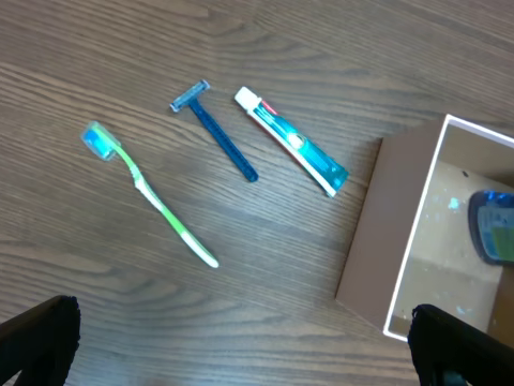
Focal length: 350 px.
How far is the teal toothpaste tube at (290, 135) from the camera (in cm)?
36.0
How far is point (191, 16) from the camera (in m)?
0.36
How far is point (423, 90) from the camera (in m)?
0.39
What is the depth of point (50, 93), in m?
0.34
